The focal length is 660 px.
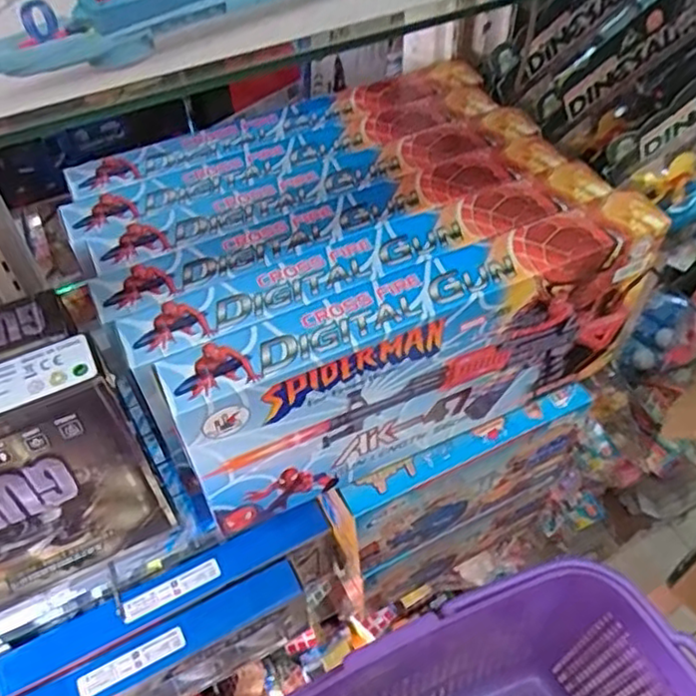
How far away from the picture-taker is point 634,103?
2.020ft

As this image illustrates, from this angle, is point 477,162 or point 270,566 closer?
point 477,162

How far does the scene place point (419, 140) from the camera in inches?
23.71

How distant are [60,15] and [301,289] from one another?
0.27 meters

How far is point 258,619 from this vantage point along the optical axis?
2.271 ft

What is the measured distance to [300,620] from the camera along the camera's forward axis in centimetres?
79.8

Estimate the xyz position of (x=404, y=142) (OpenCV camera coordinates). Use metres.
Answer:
(0.051, -0.187, 0.601)

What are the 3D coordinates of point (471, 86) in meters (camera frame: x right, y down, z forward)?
(0.122, -0.260, 0.659)

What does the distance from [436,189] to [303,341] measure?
193 millimetres

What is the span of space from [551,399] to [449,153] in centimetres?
27.0

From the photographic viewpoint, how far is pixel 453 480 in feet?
2.17

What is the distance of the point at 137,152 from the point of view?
59.9 centimetres

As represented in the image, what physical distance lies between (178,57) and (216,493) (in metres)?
0.34

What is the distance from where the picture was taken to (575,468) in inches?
49.99

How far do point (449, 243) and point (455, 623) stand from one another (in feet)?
0.98

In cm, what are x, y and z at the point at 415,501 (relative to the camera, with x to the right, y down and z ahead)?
(6.6, 15.1, 65.3)

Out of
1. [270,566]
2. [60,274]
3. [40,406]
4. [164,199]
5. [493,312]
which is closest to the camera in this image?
[40,406]

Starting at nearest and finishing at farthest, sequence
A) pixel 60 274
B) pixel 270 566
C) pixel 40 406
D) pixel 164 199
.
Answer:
pixel 40 406, pixel 164 199, pixel 270 566, pixel 60 274

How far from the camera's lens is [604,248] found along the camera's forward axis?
51.3 centimetres

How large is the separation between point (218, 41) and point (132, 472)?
12.71 inches

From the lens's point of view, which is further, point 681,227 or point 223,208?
point 681,227

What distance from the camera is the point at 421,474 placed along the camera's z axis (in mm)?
636

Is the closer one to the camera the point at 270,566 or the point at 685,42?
the point at 685,42
